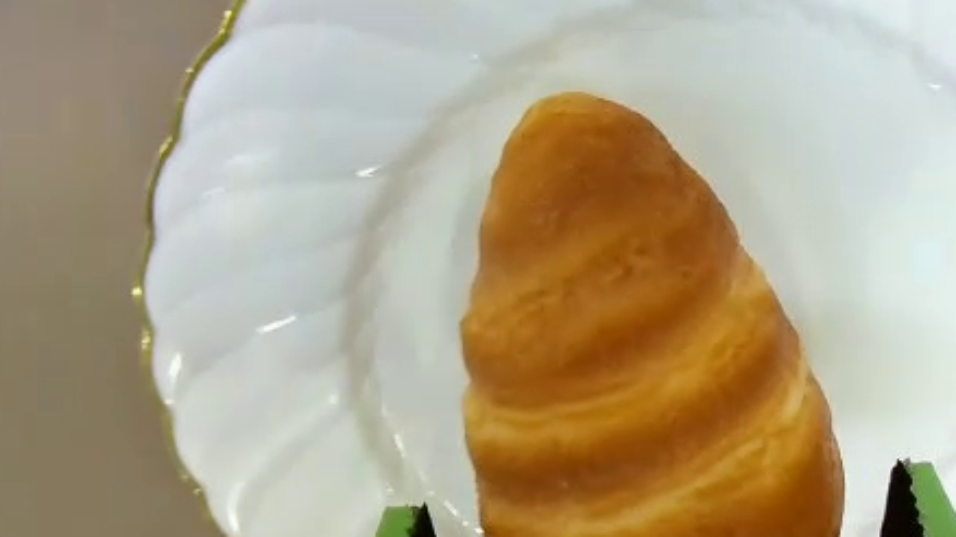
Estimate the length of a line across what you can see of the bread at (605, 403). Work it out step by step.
Physical size ≈ 6.2 cm
Opposite edges: (465, 428), (809, 367)
Apparent size = √((809 − 465)² + (428 − 367)²) = 349 px
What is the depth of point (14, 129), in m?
0.13
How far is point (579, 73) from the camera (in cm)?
12.7
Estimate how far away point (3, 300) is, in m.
0.14
